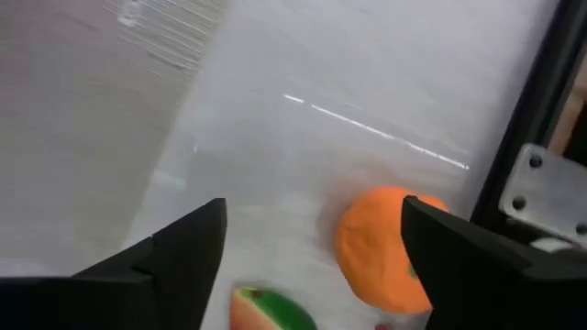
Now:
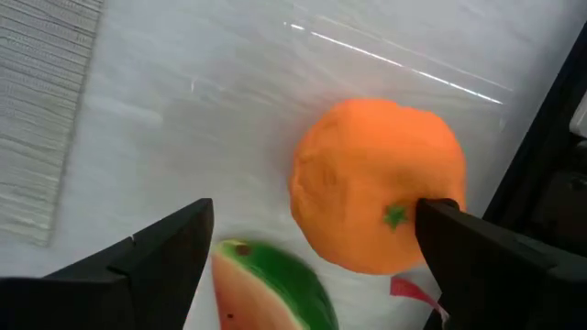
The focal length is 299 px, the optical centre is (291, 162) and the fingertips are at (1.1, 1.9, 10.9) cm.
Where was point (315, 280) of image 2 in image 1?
[312, 324]
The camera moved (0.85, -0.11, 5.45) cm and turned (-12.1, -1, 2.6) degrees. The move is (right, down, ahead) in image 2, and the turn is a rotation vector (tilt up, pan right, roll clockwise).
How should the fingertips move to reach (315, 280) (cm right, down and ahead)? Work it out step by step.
Same point in image 1: (312, 324)
Lens distortion: small
Without the rotation = (312, 324) rotated by (12.1, 1, -2.6) degrees = (321, 249)
Parallax in y = 249 - 280 = -31 px
Pixels from centre = 249 - 162 = 87 px
Depth = (focal length * move down - pixels from centre * move ahead) / parallax = (299 * (-0.11) - 87 * 5.45) / (-31) = (-32.89 - 474.15) / (-31) = -507.04 / (-31) = 16.4 cm
Right of the camera = (x - centre x) * depth / focal length = (315 - 291) * 16.4 / 299 = 1.3 cm
Down from the camera = (y - centre y) * depth / focal length = (280 - 162) * 16.4 / 299 = 6.5 cm
From the fingertips = (right, down, depth) - fingertips = (1.3, 6.5, 16.4) - (1.1, 1.9, 10.9) = (0.2, 4.6, 5.5) cm
Would closing now pinch that exact spot? no
